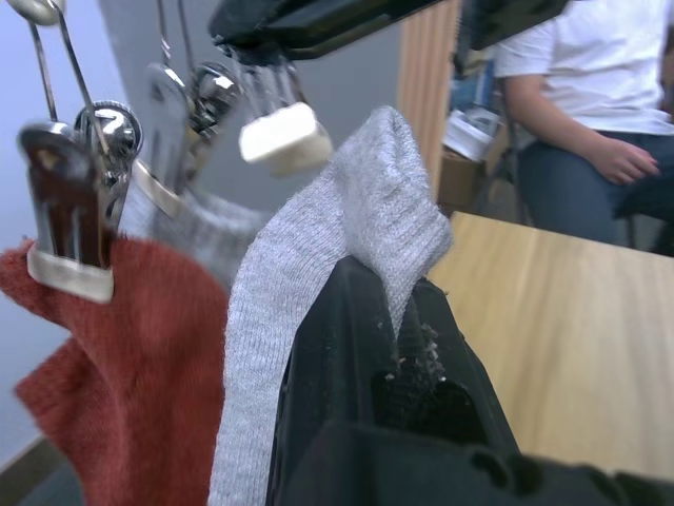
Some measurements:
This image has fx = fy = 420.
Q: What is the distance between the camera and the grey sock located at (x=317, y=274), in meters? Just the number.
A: 0.098
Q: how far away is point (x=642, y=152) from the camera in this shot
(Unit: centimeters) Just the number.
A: 84.6
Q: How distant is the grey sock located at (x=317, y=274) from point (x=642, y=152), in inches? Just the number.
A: 39.7
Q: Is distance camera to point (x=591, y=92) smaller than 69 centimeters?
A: Nope.
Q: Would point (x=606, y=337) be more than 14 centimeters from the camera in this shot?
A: Yep.
